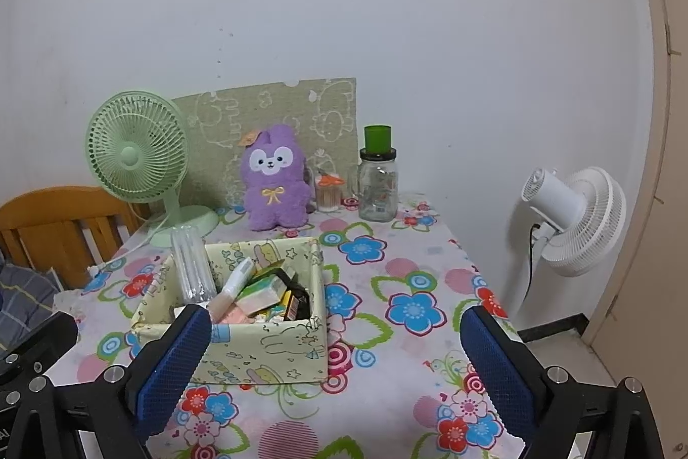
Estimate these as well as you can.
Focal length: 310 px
1. Using column numbers that increase to the right, is the column of the white floor fan the bigger number compared with the purple plush?
Yes
2. If the image is cropped to the columns between its left edge and the white floor fan's center, is the purple plush's center inside the crop?
Yes
